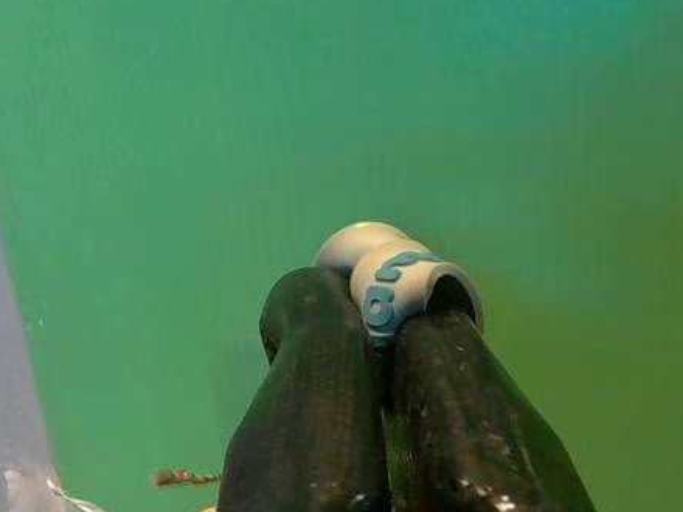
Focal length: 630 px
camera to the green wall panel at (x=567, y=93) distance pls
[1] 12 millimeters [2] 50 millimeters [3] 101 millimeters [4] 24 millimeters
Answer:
3
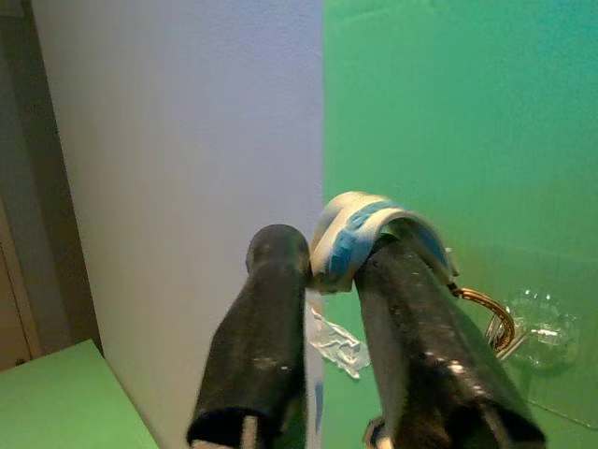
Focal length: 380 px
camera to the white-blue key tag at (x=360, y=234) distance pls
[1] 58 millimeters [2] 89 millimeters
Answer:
2
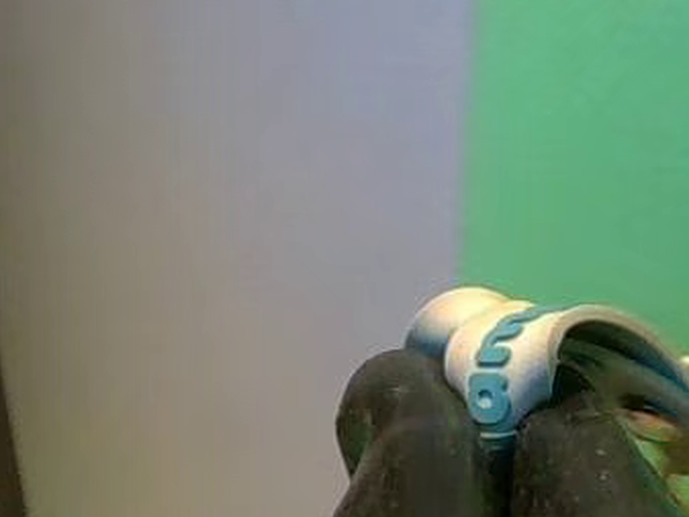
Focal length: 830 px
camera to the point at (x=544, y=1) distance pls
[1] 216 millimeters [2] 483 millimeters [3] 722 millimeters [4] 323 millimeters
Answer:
1
